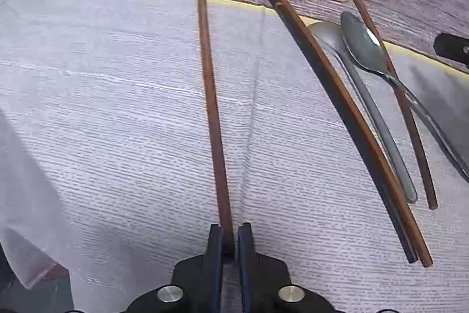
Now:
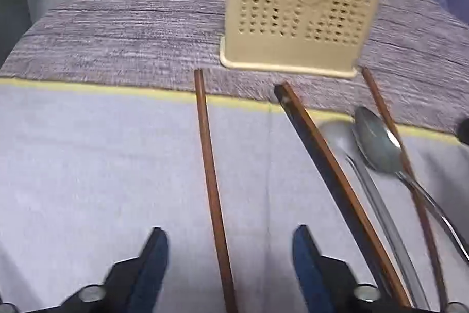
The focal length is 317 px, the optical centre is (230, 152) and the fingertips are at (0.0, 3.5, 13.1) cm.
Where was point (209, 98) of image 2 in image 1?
out of view
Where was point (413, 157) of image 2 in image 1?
[397, 64]
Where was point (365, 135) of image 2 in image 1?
[351, 35]
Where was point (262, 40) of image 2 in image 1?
out of view
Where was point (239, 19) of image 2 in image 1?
out of view
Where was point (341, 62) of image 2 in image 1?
out of view
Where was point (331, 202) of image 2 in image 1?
[317, 82]
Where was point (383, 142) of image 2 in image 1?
[366, 42]
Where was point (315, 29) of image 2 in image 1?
out of view
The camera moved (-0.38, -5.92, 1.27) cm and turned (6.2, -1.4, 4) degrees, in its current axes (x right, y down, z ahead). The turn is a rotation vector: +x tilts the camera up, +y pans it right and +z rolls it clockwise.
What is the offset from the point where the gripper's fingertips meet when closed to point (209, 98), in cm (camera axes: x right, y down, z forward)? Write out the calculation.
Same point in image 1: out of view, so can't triangulate
Depth by eye ≈ 24.7 cm
Right of the camera = (x - centre x) × depth / focal length = (209 - 230) × 24.7 / 317 = -1.6 cm
Down from the camera = (y - centre y) × depth / focal length = (98 - 152) × 24.7 / 317 = -4.2 cm
Offset = (right, down, depth) - fingertips = (-1.6, -4.2, 24.7) - (0.0, 3.5, 13.1) = (-1.6, -7.7, 11.6) cm
Would the fingertips close on that exact spot? no
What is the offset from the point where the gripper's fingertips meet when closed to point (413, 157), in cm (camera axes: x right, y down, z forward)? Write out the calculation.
Same point in image 1: (397, 64)
Lens distortion: too large to triangulate
Depth by eye ≈ 21.9 cm
Right of the camera ≈ 14.4 cm
Down from the camera ≈ 0.4 cm
Offset = (right, down, depth) - fingertips = (14.4, 0.4, 21.9) - (0.0, 3.5, 13.1) = (14.4, -3.1, 8.8) cm
Would the fingertips close on that exact spot? no
